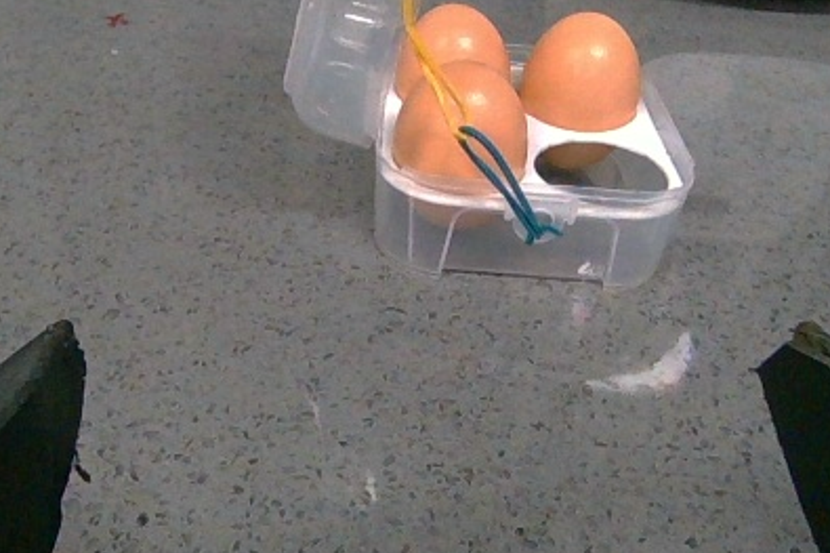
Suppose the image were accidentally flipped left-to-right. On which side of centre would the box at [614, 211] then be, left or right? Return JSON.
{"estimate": "left"}
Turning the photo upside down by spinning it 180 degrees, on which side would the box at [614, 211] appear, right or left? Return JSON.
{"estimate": "left"}
